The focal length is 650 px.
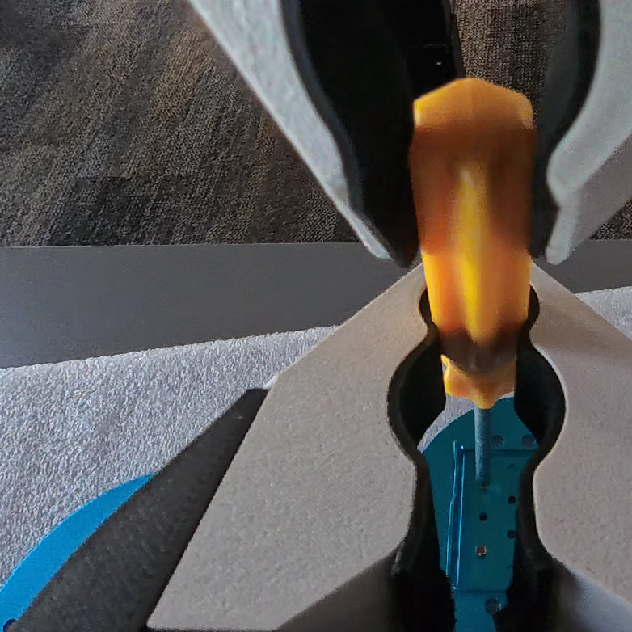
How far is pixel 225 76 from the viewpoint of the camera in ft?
5.053

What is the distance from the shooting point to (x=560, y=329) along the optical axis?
0.101 meters

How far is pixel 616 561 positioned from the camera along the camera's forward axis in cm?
6.4

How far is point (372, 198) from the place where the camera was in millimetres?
76

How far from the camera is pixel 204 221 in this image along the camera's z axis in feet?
4.341

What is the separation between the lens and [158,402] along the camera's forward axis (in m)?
0.255
